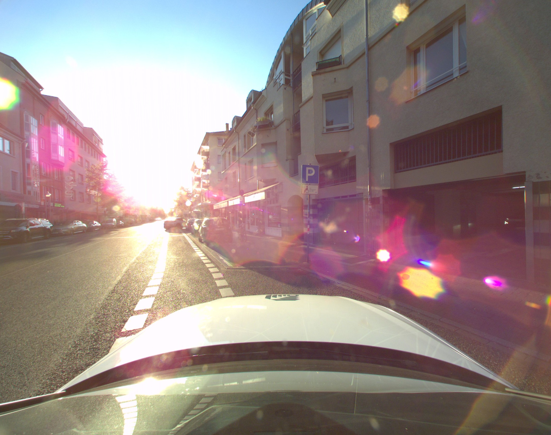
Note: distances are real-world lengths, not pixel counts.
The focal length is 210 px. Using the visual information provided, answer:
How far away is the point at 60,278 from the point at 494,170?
11054 mm

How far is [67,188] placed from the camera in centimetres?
2976

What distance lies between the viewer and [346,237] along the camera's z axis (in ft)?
34.7

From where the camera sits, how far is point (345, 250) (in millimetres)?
8489

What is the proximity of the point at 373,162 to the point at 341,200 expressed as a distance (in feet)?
11.2

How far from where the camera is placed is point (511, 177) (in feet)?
15.5

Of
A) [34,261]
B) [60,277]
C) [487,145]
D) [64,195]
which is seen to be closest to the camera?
[487,145]

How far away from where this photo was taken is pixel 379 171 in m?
7.22

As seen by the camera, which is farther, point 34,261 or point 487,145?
point 34,261

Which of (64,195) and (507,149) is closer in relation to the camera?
(507,149)

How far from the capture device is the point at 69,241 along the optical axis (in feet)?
48.3

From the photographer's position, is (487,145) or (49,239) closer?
(487,145)

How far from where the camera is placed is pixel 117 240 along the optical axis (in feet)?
48.3

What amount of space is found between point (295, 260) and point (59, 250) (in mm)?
12061

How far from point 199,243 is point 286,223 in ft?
18.0

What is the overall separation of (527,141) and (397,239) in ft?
14.1

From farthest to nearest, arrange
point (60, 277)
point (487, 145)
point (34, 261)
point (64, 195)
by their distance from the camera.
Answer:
1. point (64, 195)
2. point (34, 261)
3. point (60, 277)
4. point (487, 145)

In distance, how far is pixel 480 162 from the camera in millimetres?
4992

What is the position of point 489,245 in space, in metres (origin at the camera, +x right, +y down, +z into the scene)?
(8.61, 1.17, 8.44)

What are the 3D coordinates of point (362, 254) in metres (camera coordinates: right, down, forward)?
(3.11, 1.40, 7.73)

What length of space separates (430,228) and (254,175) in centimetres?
1283

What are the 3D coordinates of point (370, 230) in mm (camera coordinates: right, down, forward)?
(3269, 516, 7393)

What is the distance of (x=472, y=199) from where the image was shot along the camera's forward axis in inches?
418
